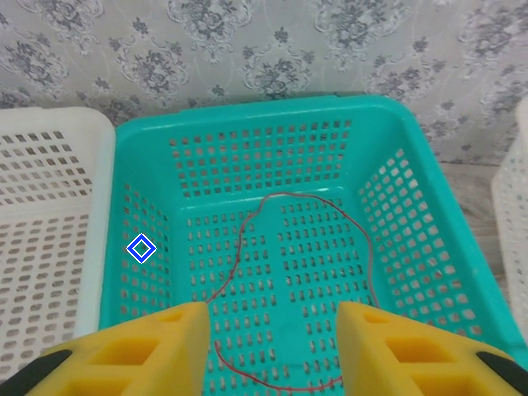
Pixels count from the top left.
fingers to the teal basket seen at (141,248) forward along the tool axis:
14.4 cm
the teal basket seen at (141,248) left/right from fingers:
left 10.4 cm
